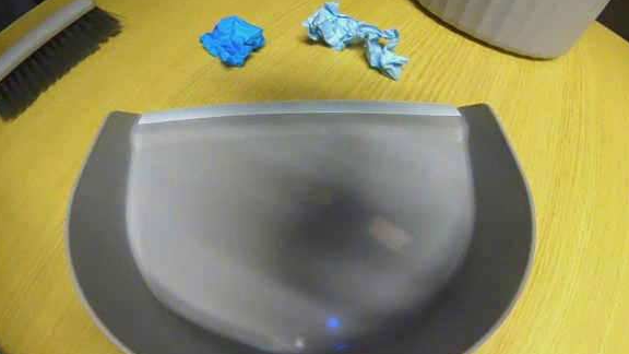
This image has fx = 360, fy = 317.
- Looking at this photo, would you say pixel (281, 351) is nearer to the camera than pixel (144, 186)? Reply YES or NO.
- YES
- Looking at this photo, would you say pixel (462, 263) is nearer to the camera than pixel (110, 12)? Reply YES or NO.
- YES
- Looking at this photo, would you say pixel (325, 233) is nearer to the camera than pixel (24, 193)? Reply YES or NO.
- YES
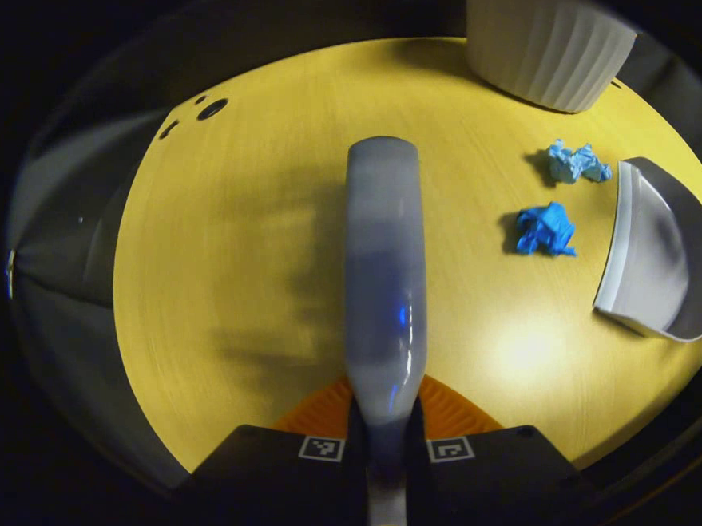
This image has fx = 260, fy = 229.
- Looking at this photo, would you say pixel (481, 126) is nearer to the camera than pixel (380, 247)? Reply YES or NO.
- NO
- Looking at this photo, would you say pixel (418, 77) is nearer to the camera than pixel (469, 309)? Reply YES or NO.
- NO
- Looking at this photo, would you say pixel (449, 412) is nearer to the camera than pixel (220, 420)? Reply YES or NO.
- YES
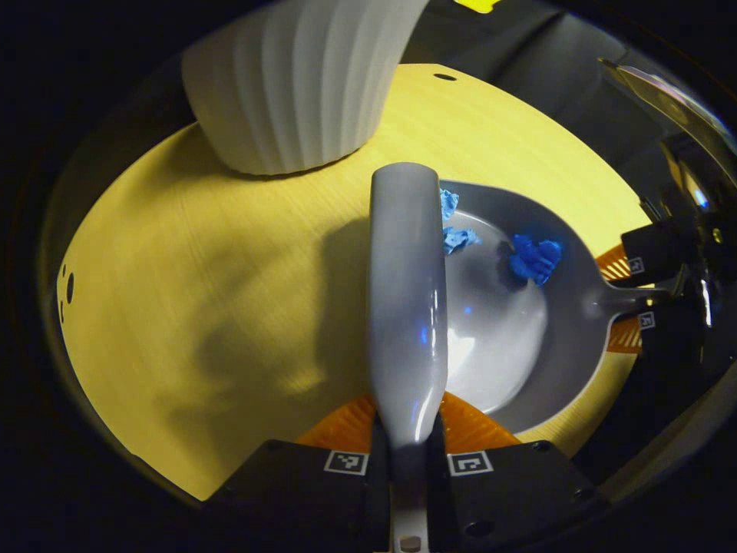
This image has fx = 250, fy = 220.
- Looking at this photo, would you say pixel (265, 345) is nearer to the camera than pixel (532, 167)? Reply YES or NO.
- YES
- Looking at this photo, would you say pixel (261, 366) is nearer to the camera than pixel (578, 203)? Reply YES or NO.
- YES
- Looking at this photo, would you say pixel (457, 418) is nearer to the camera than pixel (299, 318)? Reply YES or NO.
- YES
